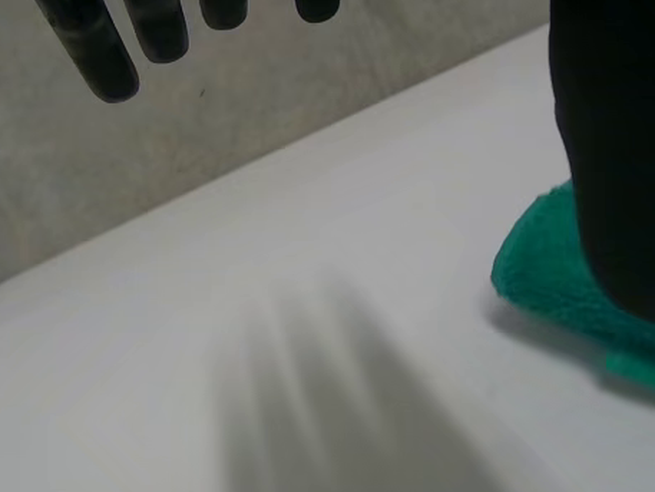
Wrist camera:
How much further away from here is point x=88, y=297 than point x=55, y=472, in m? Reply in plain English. Along the optical axis, point x=88, y=297 is offset behind point x=55, y=472 by 0.206 m.
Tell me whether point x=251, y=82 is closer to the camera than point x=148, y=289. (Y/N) N
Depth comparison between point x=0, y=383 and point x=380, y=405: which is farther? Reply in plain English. Depth comparison of point x=0, y=383 and point x=380, y=405: the farther is point x=0, y=383.
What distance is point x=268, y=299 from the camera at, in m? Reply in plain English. The camera sees point x=268, y=299 at a depth of 0.396 m.
